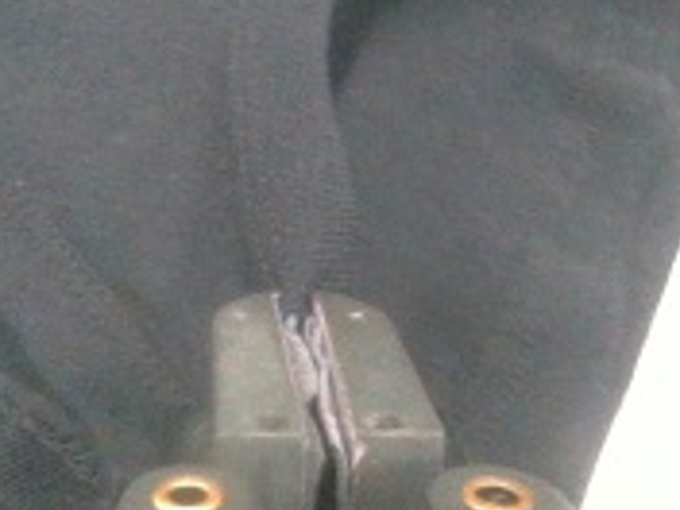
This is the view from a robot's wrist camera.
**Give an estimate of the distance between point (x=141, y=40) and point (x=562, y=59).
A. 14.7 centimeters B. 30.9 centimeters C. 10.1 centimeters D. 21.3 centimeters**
C

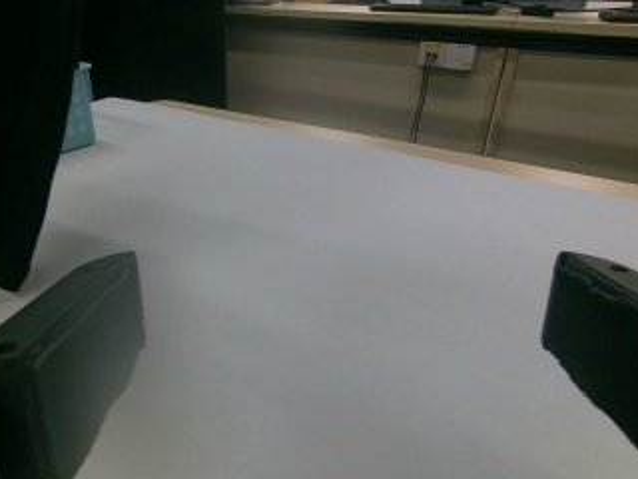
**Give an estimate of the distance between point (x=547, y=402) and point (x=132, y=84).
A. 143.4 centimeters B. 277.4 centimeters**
A

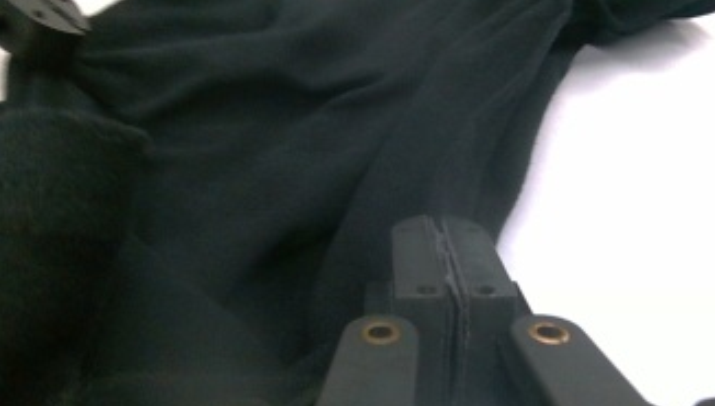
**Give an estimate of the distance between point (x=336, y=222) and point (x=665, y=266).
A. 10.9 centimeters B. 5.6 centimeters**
A

